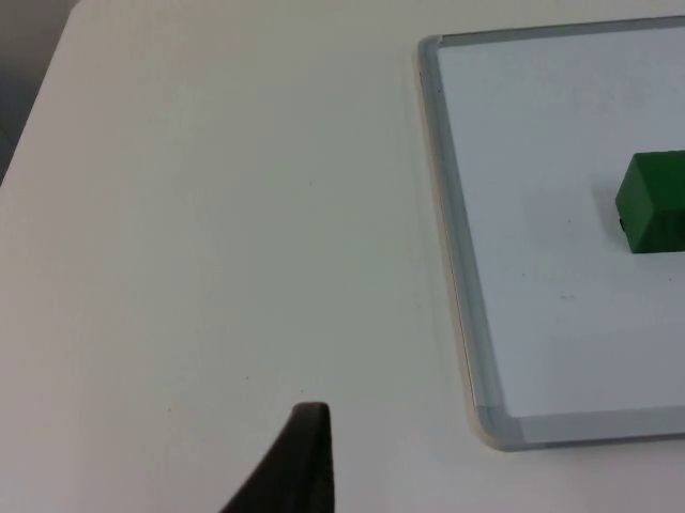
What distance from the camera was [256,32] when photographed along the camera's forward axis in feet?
2.060

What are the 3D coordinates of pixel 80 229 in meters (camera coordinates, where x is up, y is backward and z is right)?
(0.029, -0.493, -0.198)

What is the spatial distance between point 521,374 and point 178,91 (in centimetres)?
38.2

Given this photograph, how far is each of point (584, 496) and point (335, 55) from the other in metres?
0.424

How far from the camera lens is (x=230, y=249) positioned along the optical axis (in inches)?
18.69

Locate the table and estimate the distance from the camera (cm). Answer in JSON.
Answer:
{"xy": [215, 214], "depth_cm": 49.6}

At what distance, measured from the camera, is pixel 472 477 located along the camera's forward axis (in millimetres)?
370

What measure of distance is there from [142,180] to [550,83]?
0.345 meters

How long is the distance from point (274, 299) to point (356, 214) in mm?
94

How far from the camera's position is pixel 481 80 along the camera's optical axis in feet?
1.856

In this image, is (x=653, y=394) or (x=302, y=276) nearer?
(x=653, y=394)

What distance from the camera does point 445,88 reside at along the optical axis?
1.846ft

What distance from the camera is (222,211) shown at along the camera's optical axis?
0.497 meters

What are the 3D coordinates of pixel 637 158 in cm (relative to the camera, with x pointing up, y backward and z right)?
(7.1, -43.1, 18.9)

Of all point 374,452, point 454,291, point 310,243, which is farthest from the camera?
point 310,243

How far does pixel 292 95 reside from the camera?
22.48 inches

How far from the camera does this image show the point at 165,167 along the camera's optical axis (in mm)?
527

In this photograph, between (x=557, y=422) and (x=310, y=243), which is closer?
(x=557, y=422)
